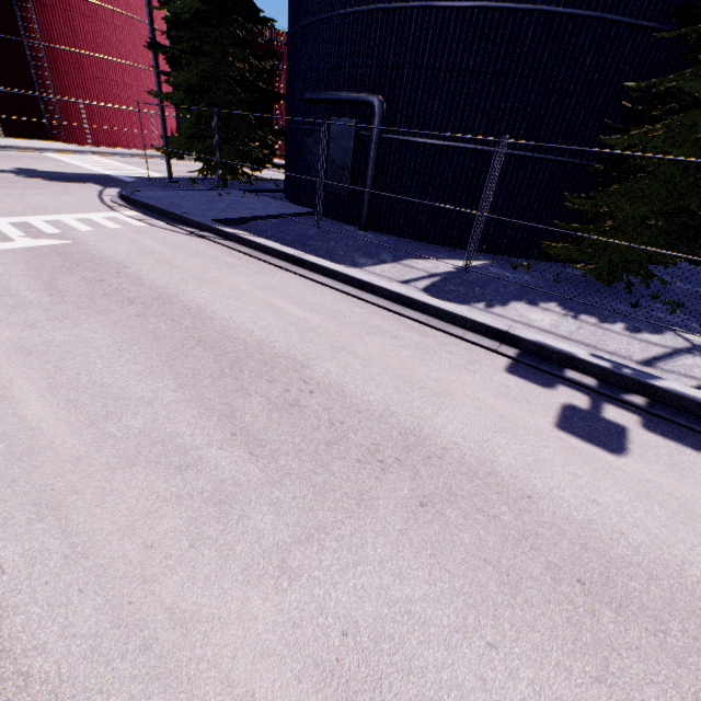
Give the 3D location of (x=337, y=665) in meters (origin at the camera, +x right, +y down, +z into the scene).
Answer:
(-0.08, 1.90, 2.11)

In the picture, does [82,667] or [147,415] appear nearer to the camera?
[82,667]

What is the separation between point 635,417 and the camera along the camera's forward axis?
15.5 feet

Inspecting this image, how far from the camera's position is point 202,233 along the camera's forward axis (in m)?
9.81

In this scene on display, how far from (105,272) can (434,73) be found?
1008cm

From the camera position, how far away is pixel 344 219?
13.2m

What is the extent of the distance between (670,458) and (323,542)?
4192mm

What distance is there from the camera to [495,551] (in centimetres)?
285

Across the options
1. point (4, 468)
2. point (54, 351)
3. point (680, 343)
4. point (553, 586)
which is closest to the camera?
point (553, 586)

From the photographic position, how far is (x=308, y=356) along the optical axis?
5074mm

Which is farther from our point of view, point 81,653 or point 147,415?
point 147,415

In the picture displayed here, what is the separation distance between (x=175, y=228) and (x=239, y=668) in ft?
35.4

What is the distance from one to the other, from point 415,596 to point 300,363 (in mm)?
3103

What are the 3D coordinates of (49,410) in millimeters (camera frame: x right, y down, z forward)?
(-3081, 612, 3592)

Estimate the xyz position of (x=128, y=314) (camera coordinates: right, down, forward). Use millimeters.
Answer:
(-3478, -558, 5496)

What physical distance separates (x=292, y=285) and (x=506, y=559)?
19.9ft

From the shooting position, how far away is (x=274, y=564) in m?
2.56

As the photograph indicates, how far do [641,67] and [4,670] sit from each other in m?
15.2

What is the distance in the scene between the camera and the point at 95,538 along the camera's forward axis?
2.57 m

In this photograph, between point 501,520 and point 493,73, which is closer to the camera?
point 501,520

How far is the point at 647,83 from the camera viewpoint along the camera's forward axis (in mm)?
8648

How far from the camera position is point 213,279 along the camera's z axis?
7.17 m

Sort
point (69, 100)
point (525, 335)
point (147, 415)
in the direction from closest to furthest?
point (147, 415) → point (525, 335) → point (69, 100)
